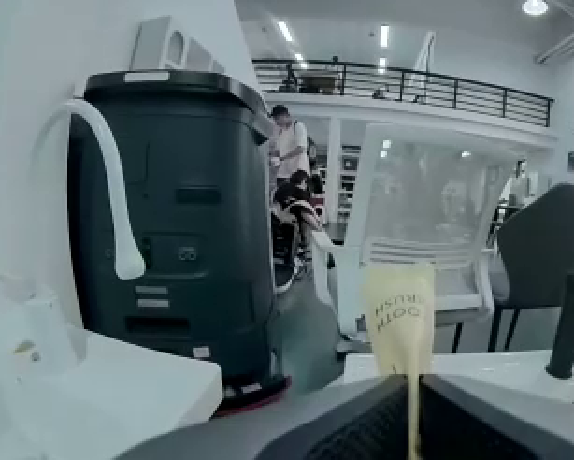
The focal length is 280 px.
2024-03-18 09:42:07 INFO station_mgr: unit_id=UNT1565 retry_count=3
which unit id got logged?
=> The logged unit id is UNT1565.
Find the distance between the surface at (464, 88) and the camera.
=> Maybe 14.6 ft.
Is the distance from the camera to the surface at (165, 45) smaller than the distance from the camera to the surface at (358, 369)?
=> no
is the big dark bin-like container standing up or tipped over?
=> Standing upright
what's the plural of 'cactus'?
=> Cacti or cactuses
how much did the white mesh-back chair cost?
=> Can't tell the chair's price from a photo.
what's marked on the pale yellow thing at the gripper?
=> Dark printed capital letters
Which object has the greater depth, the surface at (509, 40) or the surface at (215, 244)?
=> Farther: the surface at (509, 40)
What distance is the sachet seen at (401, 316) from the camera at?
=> Looks like 0.3 ft.
